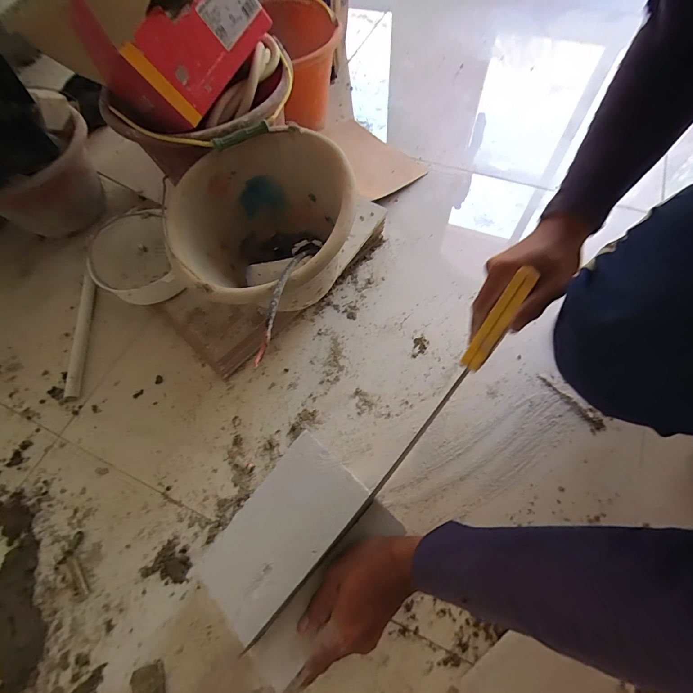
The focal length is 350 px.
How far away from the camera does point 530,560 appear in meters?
0.253

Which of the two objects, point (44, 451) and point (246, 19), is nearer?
point (246, 19)

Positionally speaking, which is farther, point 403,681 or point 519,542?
point 403,681

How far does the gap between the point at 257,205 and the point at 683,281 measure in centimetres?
51.0

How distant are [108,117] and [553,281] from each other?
597mm

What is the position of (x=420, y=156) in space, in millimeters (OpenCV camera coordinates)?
(165, -421, 767)

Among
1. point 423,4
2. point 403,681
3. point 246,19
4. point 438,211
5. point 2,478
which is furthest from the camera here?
point 423,4

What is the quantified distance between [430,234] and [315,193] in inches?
9.75

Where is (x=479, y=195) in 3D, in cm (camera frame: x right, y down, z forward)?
(27.0, -30.6, 70.2)

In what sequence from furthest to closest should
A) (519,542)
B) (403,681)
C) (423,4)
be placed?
(423,4) → (403,681) → (519,542)

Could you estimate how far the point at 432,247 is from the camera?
0.657 m

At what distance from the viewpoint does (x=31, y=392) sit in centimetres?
56.3

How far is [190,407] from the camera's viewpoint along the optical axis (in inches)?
21.36

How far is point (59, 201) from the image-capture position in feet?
2.107

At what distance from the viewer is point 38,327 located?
61.6 cm

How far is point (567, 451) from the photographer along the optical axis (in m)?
0.488

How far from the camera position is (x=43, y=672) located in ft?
1.337

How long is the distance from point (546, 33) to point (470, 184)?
65.8cm

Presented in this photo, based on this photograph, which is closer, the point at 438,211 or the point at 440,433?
the point at 440,433

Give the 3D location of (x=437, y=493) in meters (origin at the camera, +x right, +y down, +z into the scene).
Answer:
(0.124, 0.202, 0.474)

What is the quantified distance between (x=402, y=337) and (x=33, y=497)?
1.945ft

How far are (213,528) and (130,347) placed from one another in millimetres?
334

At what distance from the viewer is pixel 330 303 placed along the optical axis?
613mm
